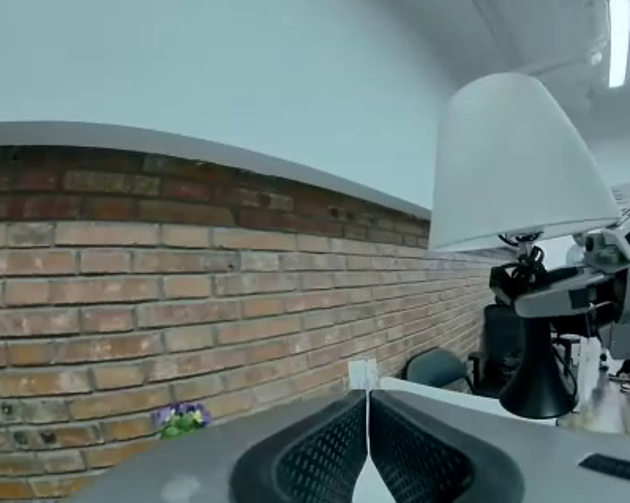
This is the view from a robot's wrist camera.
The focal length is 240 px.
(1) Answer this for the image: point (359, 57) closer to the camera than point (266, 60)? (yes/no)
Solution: no
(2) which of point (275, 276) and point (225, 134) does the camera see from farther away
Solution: That would be point (275, 276).
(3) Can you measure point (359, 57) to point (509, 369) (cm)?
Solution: Looks like 182.4 centimetres.
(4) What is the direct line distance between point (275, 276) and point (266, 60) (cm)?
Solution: Looks like 58.7 centimetres.
